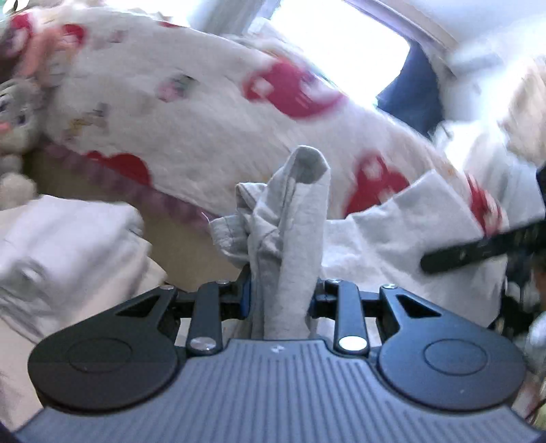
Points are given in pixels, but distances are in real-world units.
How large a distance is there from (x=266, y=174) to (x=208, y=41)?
33.2cm

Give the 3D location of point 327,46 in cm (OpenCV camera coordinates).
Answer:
(49.5, -155.4, 197.2)

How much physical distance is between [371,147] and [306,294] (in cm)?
47.1

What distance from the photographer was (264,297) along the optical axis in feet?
0.367

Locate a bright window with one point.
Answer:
(341,40)

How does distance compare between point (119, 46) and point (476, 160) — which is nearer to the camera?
point (119, 46)

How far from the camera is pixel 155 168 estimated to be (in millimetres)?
461

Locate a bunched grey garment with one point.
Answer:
[293,221]

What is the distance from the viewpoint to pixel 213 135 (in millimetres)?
460

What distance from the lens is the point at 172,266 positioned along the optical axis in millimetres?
522

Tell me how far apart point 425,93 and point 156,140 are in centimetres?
209.9

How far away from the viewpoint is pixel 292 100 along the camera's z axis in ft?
1.574

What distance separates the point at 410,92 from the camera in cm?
171.3

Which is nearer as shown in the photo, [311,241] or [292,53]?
[311,241]

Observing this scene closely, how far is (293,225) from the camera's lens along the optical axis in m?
0.112

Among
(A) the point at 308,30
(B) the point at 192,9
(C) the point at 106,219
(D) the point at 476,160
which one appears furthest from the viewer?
(A) the point at 308,30

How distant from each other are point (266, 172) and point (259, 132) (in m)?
0.079

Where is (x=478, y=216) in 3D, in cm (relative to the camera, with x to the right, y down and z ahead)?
(57.5, 1.1, 54.8)

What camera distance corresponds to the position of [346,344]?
0.197 ft
